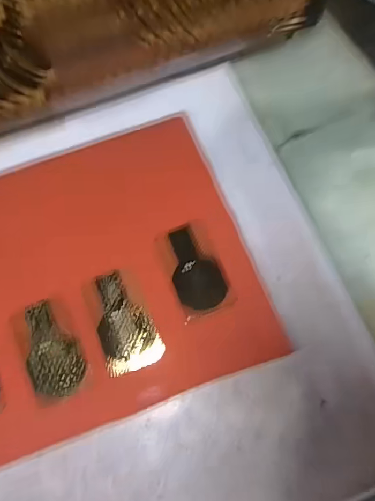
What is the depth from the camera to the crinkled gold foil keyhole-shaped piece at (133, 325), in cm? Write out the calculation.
Opposite edges: (107, 274), (139, 370)
Real span across the line of sight ≈ 9.1 cm
Apparent span = √((139 − 107)² + (370 − 274)²) = 101 px
Focal length ≈ 380 px
Distance from the camera = focal length × real span ÷ apparent span = 380 × 9.1 ÷ 101 = 34.2 cm
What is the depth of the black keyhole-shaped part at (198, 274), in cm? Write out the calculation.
Opposite edges: (178, 227), (212, 310)
Real span across the line of sight ≈ 8.3 cm
Apparent span = √((212 − 178)² + (310 − 227)²) = 90 px
Distance from the camera = focal length × real span ÷ apparent span = 380 × 8.3 ÷ 90 = 35.0 cm
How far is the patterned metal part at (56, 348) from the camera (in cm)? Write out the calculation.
Opposite edges: (33, 304), (68, 395)
Real span across the line of sight ≈ 8.7 cm
Apparent span = √((68 − 33)² + (395 − 304)²) = 97 px
Distance from the camera = focal length × real span ÷ apparent span = 380 × 8.7 ÷ 97 = 34.1 cm
